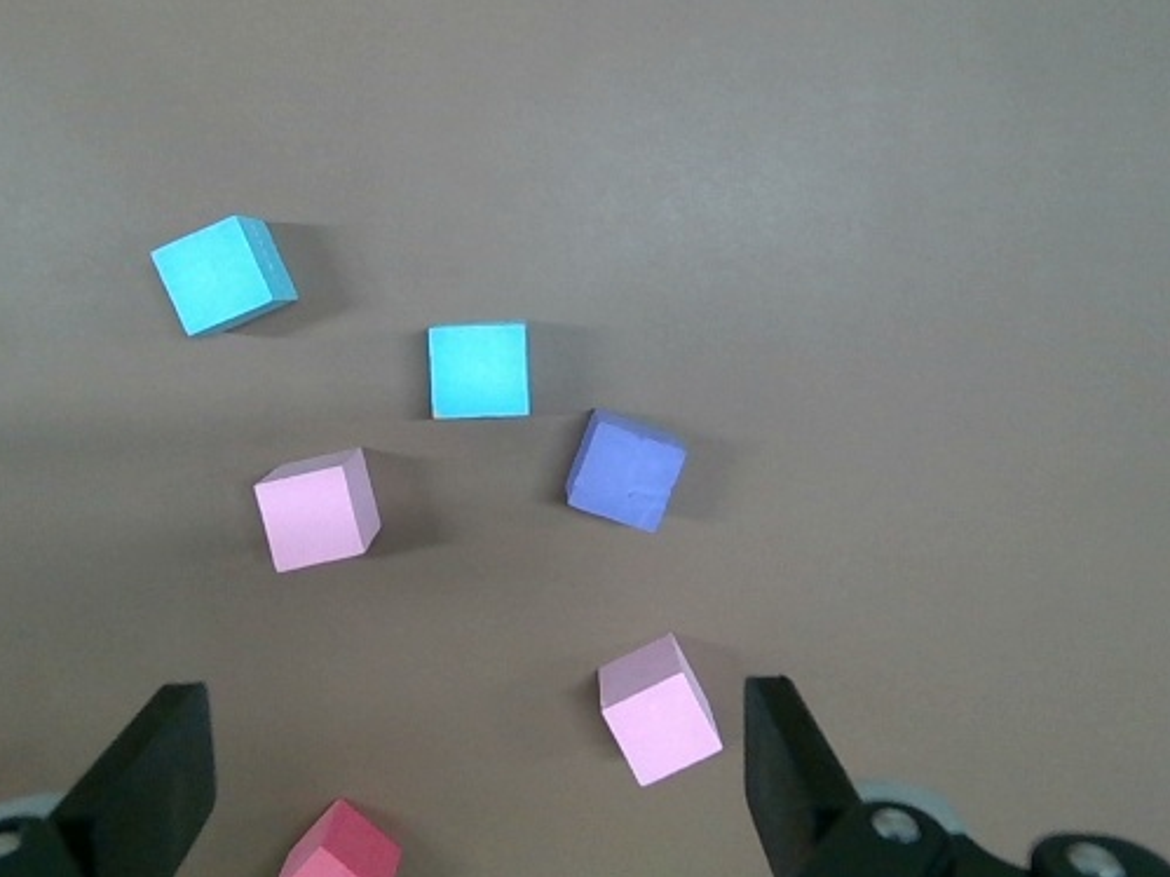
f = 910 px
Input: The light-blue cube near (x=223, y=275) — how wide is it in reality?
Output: 7.2 centimeters
